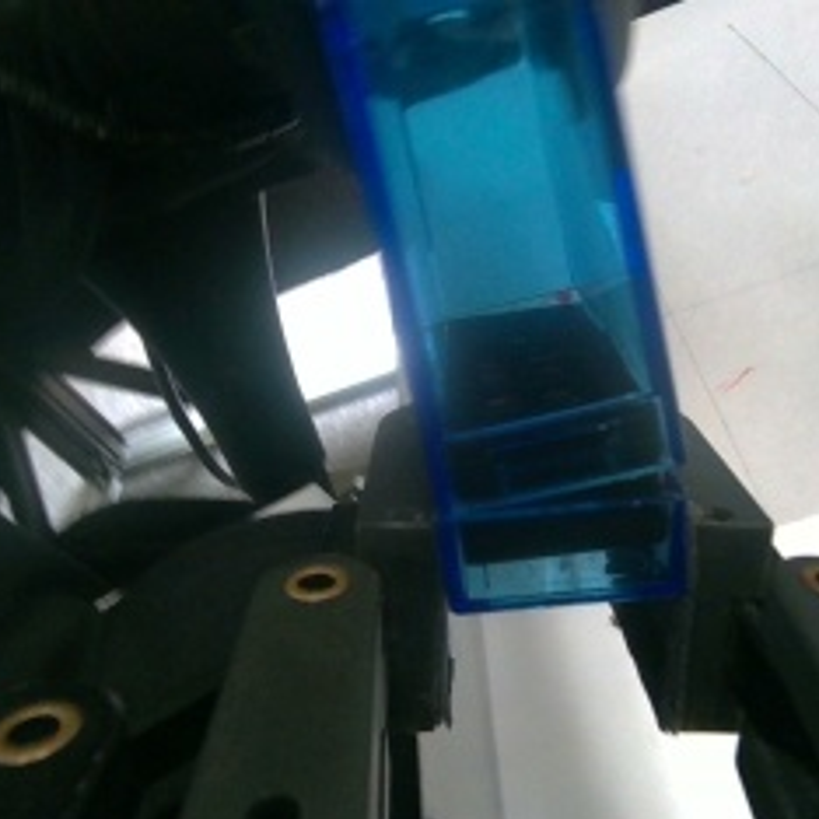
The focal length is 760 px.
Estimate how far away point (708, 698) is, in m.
0.08
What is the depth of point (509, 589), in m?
0.08
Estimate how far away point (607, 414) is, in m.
0.08
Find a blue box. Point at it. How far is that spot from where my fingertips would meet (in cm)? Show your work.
Where the fingertips would meet: pixel (520, 463), depth ≈ 11.2 cm
Blue box: pixel (474, 78), depth ≈ 7.7 cm
Forward = object depth − fingertip depth = 7.7 − 11.2 = -3.5 cm
Right of the fingertips ≈ -0.7 cm
Down from the fingertips ≈ -4.1 cm
Straight-line distance = √(forward² + right² + down²) = √((-3.5)² + (-0.7)² + (-4.1)²) = 5.4 cm
